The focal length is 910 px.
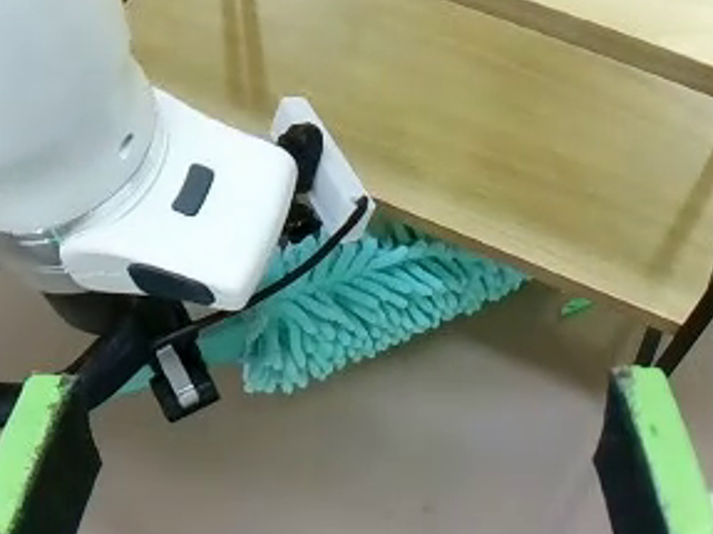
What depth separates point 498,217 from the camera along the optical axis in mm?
598

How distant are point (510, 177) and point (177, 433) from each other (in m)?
0.315

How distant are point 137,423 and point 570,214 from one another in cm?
36.2

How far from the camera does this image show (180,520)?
0.647 meters

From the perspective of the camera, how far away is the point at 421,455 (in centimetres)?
65.3

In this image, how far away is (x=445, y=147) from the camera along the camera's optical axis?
63.4 centimetres

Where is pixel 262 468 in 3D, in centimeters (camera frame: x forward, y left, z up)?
(66.3, 6.8, -15.1)

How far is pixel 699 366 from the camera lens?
0.683m

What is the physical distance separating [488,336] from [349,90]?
0.219 meters

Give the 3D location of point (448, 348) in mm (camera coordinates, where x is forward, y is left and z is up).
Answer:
(698, -71, -64)

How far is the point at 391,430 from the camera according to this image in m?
0.663

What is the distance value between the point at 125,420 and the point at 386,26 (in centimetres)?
37.4

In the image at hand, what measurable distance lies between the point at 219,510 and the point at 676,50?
454 millimetres

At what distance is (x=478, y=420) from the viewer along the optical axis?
2.187ft

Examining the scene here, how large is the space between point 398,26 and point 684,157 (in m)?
0.246

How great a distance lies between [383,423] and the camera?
66.6cm

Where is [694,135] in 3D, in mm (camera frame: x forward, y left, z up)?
(622, -246, 90)

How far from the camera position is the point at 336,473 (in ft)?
2.146
